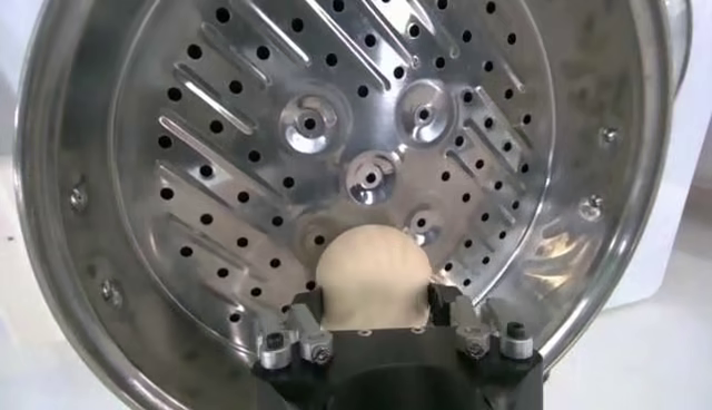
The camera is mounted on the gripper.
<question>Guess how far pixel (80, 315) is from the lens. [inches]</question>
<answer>6.4 in</answer>
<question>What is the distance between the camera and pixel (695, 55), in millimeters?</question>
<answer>448 mm</answer>
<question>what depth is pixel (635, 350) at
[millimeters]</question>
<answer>507 mm</answer>
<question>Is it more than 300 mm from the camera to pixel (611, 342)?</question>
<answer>Yes</answer>
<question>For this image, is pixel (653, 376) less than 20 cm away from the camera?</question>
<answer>No</answer>
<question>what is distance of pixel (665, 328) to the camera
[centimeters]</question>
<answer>54.3 cm</answer>
